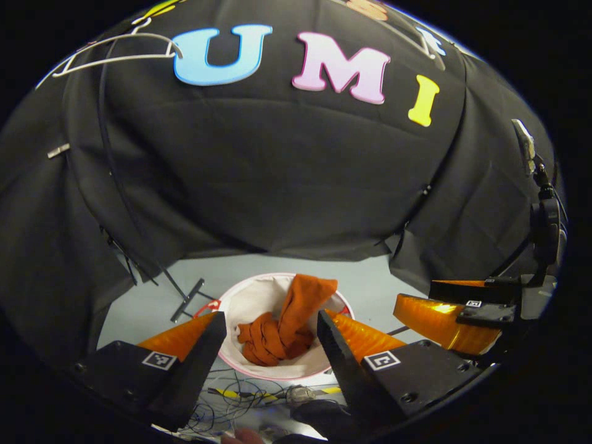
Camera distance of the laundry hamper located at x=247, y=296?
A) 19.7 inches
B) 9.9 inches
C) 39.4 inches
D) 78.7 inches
A) 19.7 inches
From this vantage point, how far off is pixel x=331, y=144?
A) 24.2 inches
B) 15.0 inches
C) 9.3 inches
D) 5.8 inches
A) 24.2 inches
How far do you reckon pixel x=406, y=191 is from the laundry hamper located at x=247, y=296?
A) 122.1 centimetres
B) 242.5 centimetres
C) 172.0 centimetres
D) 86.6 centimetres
D) 86.6 centimetres
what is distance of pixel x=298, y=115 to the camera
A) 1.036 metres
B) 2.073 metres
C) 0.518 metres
C) 0.518 metres
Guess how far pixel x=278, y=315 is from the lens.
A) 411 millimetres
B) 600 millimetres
B) 600 millimetres
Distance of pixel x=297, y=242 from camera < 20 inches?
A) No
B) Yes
A) No
